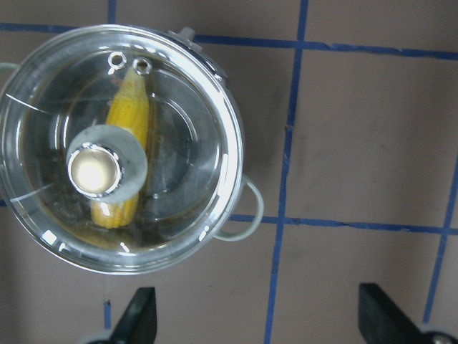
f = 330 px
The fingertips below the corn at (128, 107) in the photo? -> yes
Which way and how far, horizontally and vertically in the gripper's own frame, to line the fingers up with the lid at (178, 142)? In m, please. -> 0.078 metres to the left / 0.071 metres up
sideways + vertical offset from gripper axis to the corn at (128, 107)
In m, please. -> 0.125 metres to the left / 0.110 metres up
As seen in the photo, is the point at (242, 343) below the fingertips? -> yes
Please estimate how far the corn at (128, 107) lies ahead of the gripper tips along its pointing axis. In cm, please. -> 21.4 centimetres
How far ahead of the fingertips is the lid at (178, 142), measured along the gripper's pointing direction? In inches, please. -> 10.4 inches
